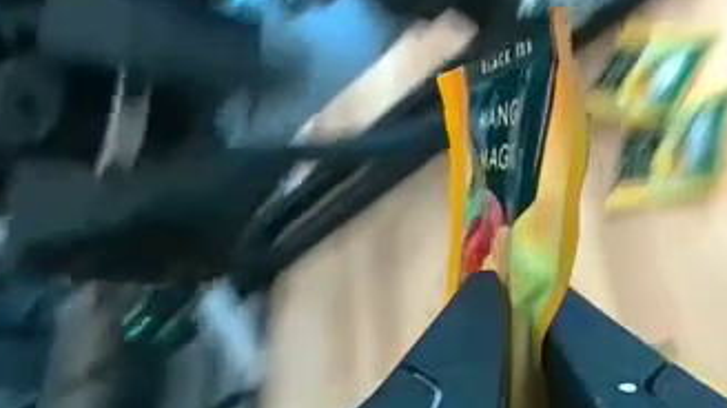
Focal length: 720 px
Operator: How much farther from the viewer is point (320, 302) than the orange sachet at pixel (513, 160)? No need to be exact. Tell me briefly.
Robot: Point (320, 302) is farther by 22 inches.
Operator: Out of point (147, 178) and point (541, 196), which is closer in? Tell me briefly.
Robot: point (541, 196)
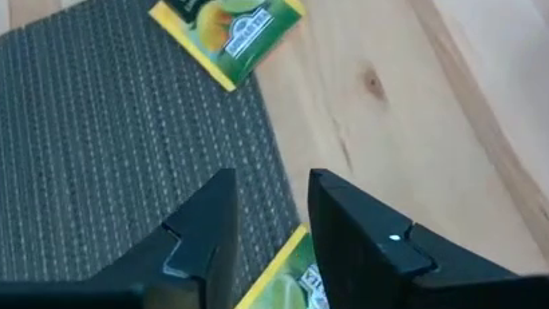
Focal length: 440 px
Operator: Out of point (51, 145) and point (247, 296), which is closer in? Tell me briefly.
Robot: point (247, 296)
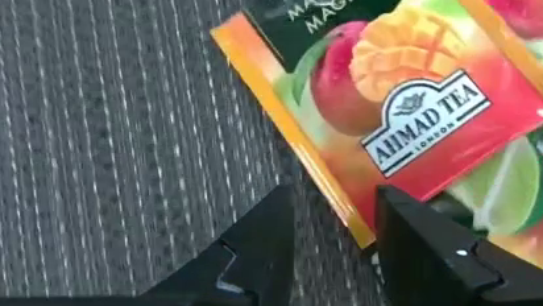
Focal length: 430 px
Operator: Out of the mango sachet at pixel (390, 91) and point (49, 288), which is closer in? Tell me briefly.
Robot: the mango sachet at pixel (390, 91)
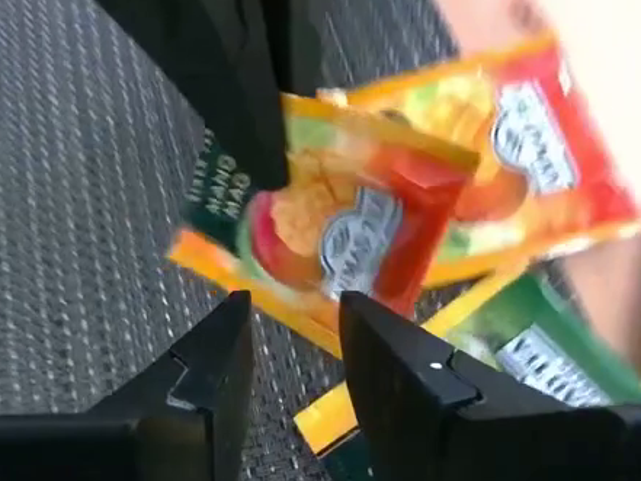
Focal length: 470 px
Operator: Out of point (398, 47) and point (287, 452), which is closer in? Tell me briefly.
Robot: point (287, 452)
